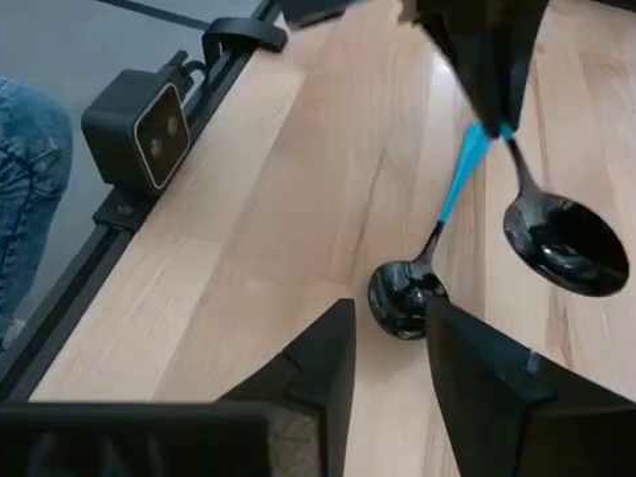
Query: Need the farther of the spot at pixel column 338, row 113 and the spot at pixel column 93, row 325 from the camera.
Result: The spot at pixel column 338, row 113.
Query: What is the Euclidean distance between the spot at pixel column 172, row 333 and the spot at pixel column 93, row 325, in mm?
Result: Approx. 34 millimeters.
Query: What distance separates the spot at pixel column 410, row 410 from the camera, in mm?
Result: Approx. 188 millimeters.
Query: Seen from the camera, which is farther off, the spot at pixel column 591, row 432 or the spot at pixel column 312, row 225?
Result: The spot at pixel column 312, row 225.
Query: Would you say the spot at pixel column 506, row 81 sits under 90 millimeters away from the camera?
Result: Nope.
